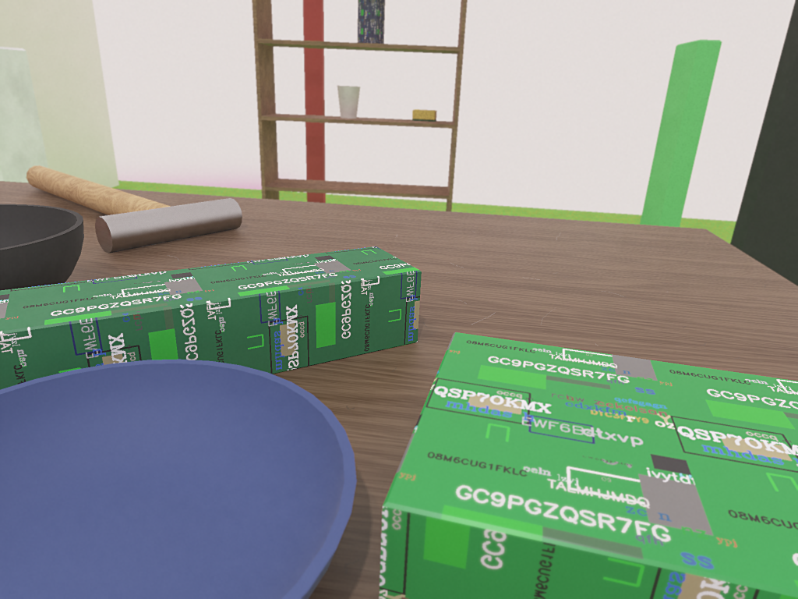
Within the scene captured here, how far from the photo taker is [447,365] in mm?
194

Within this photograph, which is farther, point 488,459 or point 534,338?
point 534,338

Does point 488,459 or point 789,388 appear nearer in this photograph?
point 488,459

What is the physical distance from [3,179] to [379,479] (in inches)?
50.41

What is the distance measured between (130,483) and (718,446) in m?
0.18

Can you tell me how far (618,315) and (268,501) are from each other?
245 millimetres

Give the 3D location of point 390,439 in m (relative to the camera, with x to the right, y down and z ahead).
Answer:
(-0.003, 0.053, 0.207)

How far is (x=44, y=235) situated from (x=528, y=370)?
30.3 centimetres

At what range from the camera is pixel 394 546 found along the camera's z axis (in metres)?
0.13

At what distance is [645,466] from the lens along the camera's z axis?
14.6cm

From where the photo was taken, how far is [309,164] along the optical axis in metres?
2.63

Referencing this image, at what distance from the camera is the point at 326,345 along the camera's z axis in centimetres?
25.8

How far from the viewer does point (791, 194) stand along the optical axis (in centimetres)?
145.8

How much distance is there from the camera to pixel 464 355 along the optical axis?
0.20 meters

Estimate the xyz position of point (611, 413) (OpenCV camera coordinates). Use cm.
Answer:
(6.5, 3.5, 16.9)

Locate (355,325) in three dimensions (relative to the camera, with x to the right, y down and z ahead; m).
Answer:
(-0.021, 0.012, 0.262)

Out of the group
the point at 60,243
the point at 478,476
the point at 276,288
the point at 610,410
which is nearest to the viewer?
the point at 478,476

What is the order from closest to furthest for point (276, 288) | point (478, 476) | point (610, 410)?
1. point (478, 476)
2. point (610, 410)
3. point (276, 288)

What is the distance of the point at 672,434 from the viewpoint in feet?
0.52

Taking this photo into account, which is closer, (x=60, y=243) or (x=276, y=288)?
(x=276, y=288)

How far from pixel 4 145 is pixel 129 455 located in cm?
124.4

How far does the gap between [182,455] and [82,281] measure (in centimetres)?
10.4

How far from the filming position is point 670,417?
16.8 centimetres
